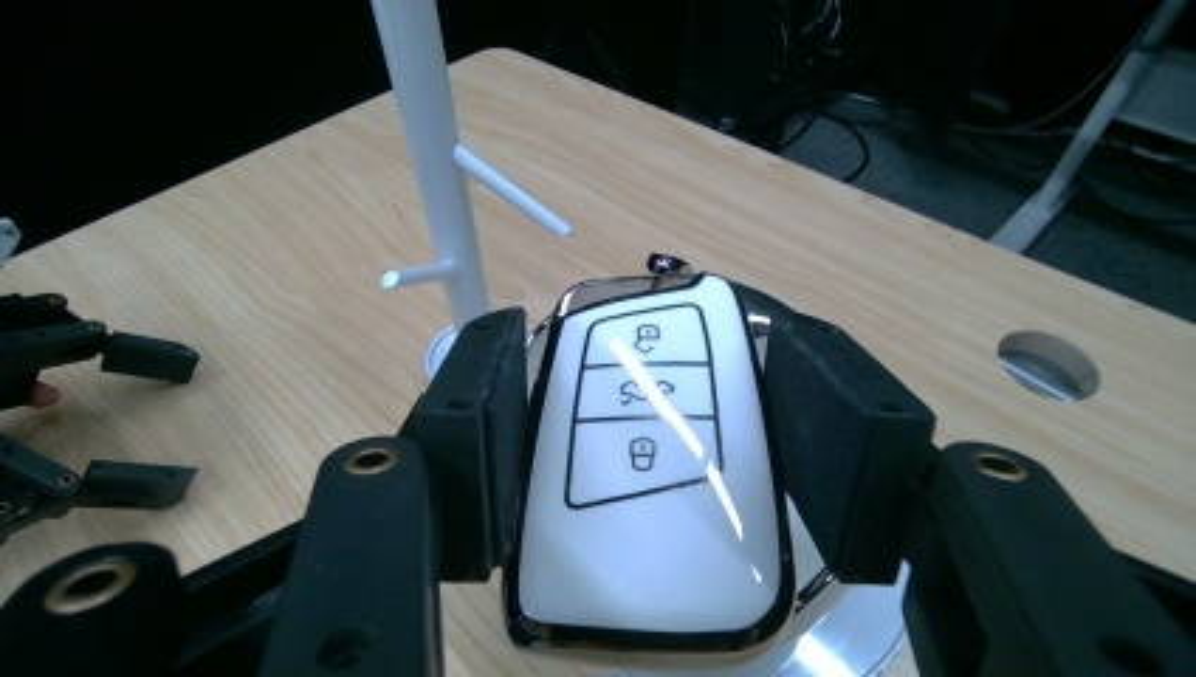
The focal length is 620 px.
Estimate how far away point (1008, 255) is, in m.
0.393
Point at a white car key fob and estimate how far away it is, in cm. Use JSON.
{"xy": [650, 568], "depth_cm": 8.2}
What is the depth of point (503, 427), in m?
0.084
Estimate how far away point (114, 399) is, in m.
0.330
